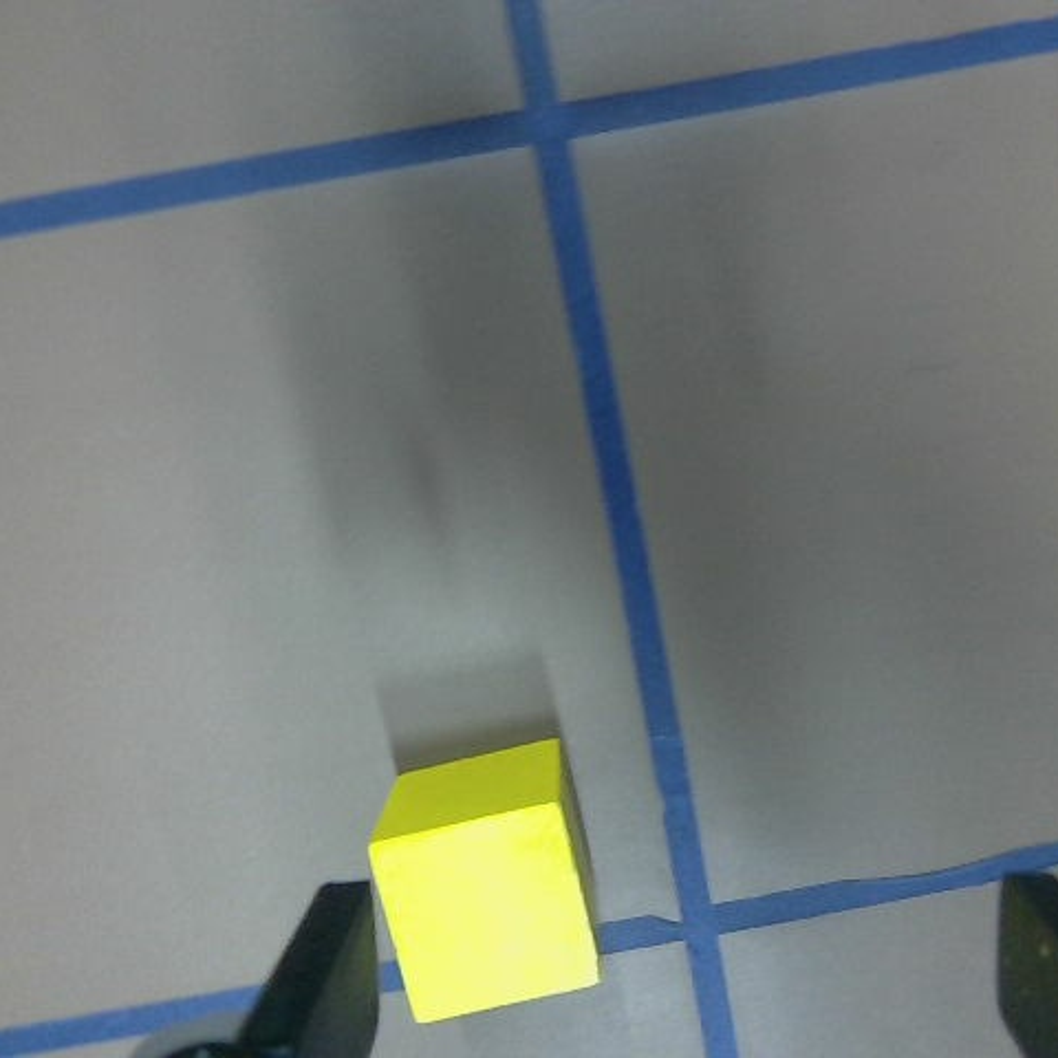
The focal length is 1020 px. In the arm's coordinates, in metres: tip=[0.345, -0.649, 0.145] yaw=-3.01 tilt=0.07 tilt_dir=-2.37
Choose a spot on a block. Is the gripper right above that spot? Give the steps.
Block: at (479, 865)
Going straight down, the gripper lands at: (621, 691)
Error right in the picture ≈ -0.040 m
Error up in the picture ≈ -0.034 m
Picture right, in the arm's axes = (cos(yaw), sin(yaw)) = (cos(-3.01), sin(-3.01)) = (-0.991, -0.131)
Picture up, in the arm's axes = (-sin(yaw), cos(yaw)) = (0.131, -0.991)
Move = error right × picture right + error up × picture up = -0.040 × (-0.991, -0.131) + (-0.034) × (0.131, -0.991) = (0.035, 0.039) m
Goal = tip + move = (0.345, -0.649) + (0.035, 0.039) = (0.380, -0.610) m
Distance to move = √(0.035² + 0.039²) = 0.052 m
Lined up (within 0.02 m)? 0.052 ≥ 0.02, so no
